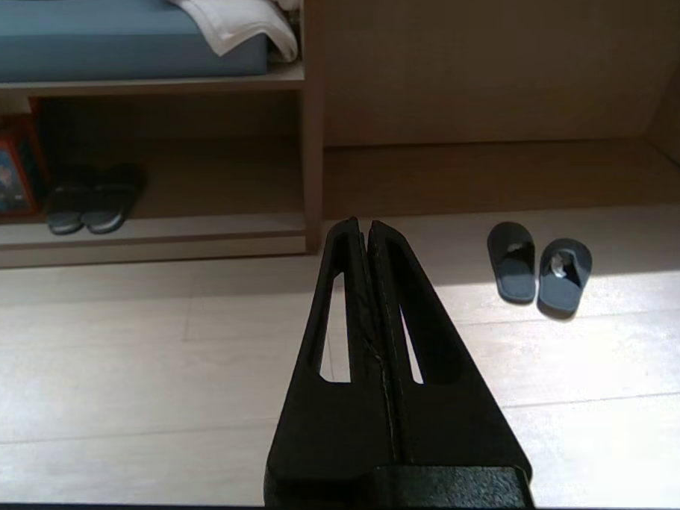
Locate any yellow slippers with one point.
I don't see the yellow slippers anywhere in the frame.
Where in the image do you see any slippers, and how far from the camera (in meters)?
(560, 286), 1.08m
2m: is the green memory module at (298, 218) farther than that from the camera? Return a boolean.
I can't find the green memory module in this picture.
What's the depth of the point at (596, 140) in this frame? (in meters) Use a full sentence.
The point at (596, 140) lies at roughly 1.65m from the camera.
